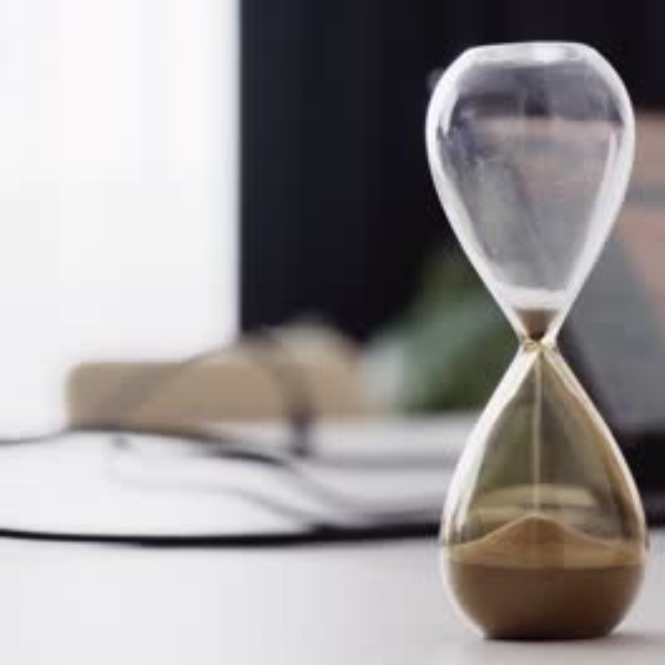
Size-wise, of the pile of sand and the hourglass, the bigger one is the hourglass.
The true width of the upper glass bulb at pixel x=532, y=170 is 2 inches.
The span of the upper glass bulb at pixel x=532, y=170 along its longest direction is 3 inches.
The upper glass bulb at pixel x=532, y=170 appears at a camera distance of 33 inches.
